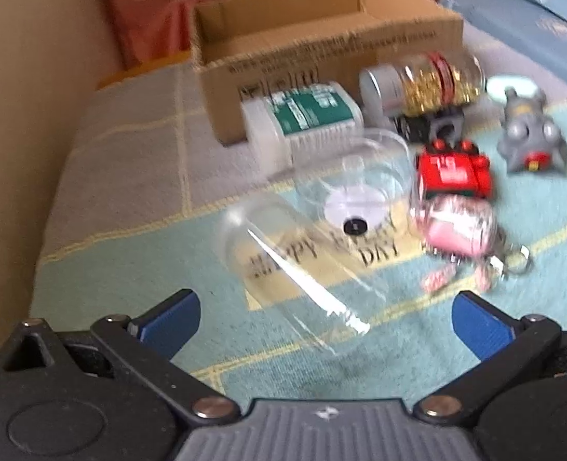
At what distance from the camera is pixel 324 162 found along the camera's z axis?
29.7cm

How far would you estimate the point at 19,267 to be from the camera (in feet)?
1.060

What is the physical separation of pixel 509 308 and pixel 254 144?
0.699 ft

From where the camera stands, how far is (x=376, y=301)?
0.697ft

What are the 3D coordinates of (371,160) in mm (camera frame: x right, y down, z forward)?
(64, -51, 276)

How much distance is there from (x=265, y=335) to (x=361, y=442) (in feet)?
0.529

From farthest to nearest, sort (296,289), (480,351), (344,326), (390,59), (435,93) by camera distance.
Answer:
1. (390,59)
2. (435,93)
3. (296,289)
4. (344,326)
5. (480,351)

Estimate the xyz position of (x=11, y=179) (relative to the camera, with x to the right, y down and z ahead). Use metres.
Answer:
(-0.294, -0.047, 0.337)

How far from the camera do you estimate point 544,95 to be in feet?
1.059

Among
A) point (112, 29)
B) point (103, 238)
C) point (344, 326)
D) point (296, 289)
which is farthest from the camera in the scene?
point (112, 29)

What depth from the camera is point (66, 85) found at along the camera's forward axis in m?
0.508

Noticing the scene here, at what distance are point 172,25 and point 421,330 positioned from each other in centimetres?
82.9

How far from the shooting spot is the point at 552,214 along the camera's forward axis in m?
0.226

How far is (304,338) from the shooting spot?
8.09 inches

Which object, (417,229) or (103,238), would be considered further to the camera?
(103,238)

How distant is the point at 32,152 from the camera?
39.0cm

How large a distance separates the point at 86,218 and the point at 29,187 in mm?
150

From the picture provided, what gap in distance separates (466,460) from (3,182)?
42.8cm

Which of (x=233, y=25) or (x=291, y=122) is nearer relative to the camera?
(x=291, y=122)

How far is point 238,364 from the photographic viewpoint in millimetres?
201

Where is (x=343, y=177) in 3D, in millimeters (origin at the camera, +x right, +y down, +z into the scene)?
(44, -39, 282)

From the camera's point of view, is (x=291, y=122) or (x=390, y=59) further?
(x=390, y=59)

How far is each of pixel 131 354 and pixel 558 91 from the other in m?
0.452
